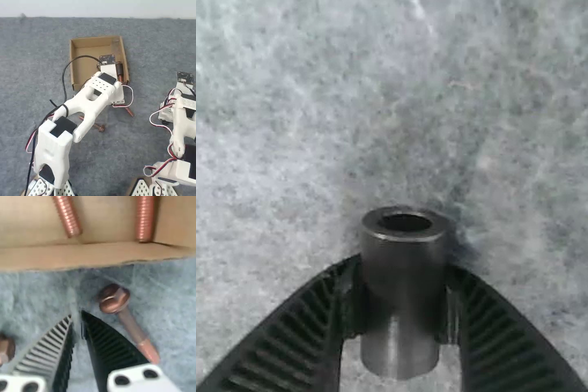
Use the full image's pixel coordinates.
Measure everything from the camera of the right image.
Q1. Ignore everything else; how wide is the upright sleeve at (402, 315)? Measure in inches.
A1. Approx. 0.7 in

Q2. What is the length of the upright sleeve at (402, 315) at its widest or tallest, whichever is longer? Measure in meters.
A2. Approx. 0.038 m

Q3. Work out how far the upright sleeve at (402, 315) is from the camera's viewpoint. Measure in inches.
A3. Approx. 4.4 in

